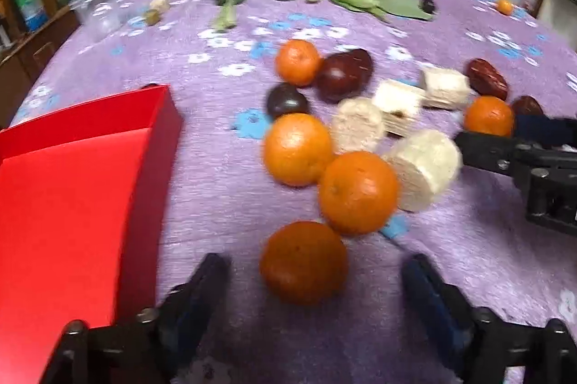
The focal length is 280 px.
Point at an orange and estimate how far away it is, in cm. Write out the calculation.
Location: (358, 188)
Edges: (359, 151), (359, 234)
Apparent size = 234 - 151 = 83 px
Actual size ≈ 3.4 cm
Depth = focal length * actual size / apparent size = 280 * 3.4 / 83 = 11.5 cm
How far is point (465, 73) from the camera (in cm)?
19.6
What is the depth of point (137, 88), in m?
0.202
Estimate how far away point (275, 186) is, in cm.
14.5
